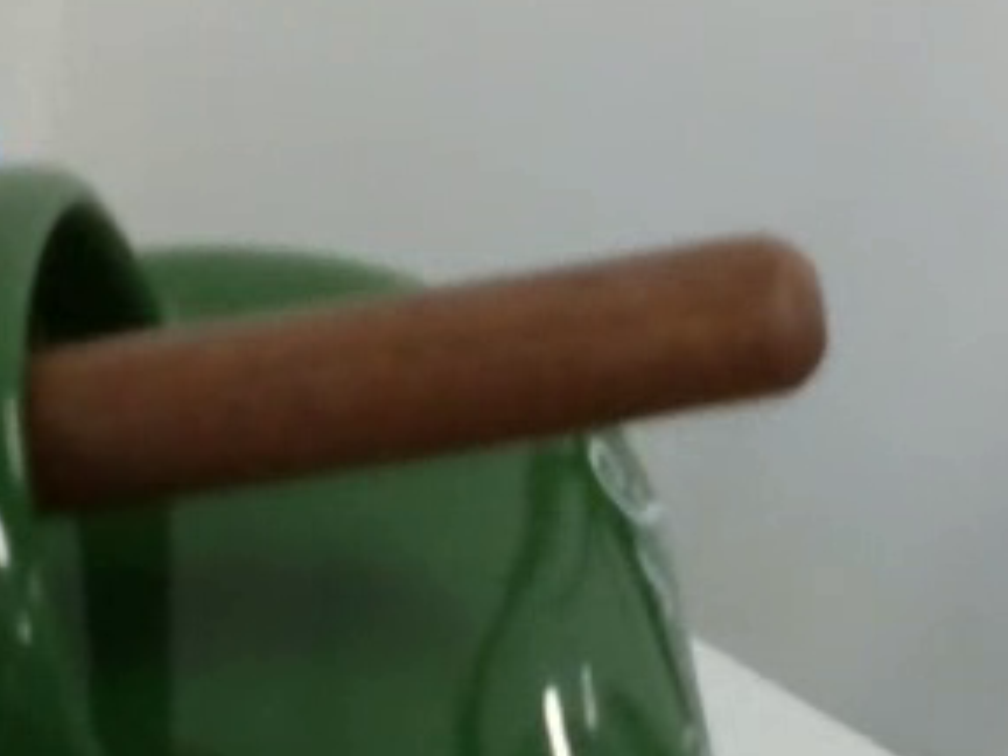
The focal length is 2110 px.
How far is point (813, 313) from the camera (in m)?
0.119
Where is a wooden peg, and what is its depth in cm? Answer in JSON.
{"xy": [418, 365], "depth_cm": 11.9}
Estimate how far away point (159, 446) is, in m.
0.121
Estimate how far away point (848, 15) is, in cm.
85.3
